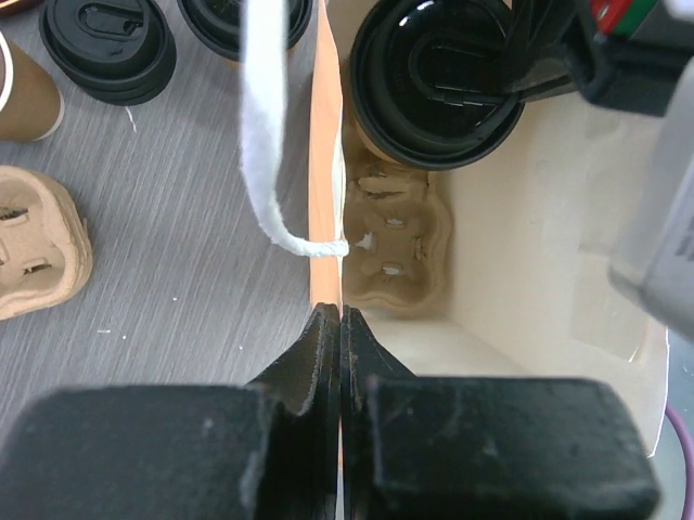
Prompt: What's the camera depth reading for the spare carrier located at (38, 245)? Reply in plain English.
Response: In camera coordinates, the spare carrier located at (38, 245) has a depth of 13.3 inches.

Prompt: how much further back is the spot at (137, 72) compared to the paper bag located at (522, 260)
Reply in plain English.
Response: Depth-wise, the spot at (137, 72) exceeds the paper bag located at (522, 260) by 3.4 inches.

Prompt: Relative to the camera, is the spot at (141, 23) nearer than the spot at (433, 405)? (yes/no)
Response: no

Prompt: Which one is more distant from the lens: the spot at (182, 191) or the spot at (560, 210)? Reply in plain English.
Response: Comparing how far the spot at (182, 191) and the spot at (560, 210) are from the camera, the farther is the spot at (182, 191).

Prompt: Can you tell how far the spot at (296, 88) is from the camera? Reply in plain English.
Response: The spot at (296, 88) lies at roughly 14.7 inches from the camera.

